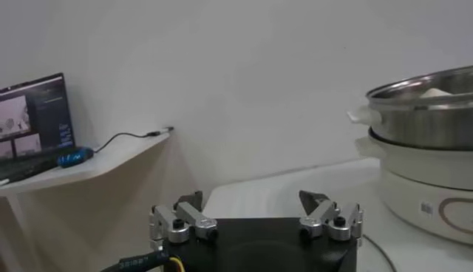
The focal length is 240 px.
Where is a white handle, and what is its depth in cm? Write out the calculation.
Pixel: (365, 116)
Endpoints: (348, 115), (380, 115)
Span in pixels = 380 - 348 = 32 px
True span: about 5.5 cm
Distance = focal length * true span / span in pixels = 240 * 5.5 / 32 = 41.2 cm
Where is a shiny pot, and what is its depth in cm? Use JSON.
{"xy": [416, 120], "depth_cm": 33.5}
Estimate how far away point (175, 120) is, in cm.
76.7
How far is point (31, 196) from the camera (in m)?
0.908
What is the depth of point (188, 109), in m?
0.754
